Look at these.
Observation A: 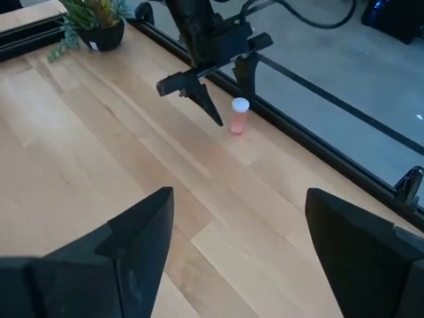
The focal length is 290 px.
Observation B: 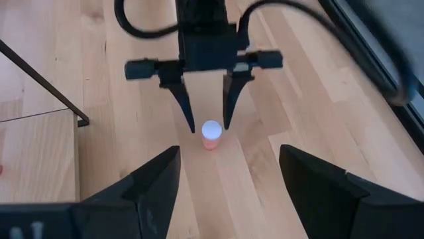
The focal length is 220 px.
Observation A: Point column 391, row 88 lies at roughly 197 centimeters from the camera.
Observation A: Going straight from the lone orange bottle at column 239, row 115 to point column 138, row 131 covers 17 centimeters.
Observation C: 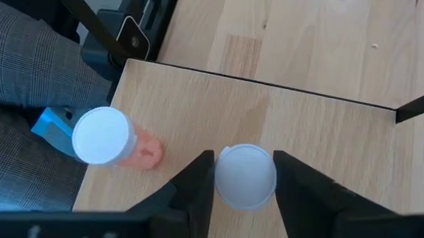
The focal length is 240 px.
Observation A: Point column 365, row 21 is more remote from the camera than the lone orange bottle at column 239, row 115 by 200 centimeters.
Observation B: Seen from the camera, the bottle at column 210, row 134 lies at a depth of 28 centimeters.
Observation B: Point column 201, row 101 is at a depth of 37 centimeters.
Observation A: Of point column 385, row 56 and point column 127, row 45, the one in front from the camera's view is point column 127, row 45.
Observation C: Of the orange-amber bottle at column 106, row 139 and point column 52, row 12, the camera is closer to the orange-amber bottle at column 106, row 139.
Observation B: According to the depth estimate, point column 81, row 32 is 42 centimeters from the camera.
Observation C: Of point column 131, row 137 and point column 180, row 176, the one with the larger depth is point column 131, row 137.
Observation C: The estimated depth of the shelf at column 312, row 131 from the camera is 16 centimeters.
